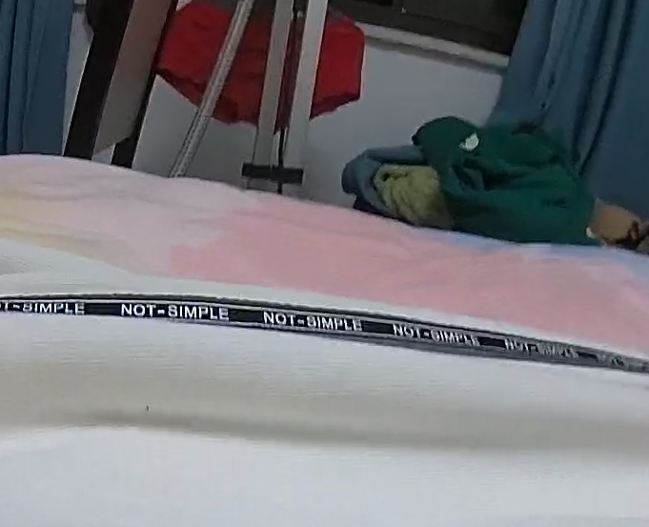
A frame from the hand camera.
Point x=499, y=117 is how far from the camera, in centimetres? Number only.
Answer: 172.3
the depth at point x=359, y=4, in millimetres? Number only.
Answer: 1772
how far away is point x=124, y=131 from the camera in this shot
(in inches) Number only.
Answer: 50.0
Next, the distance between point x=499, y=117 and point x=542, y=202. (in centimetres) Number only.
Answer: 44.1
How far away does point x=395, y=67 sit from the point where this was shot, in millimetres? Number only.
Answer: 1753
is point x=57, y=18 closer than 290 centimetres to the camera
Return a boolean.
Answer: True
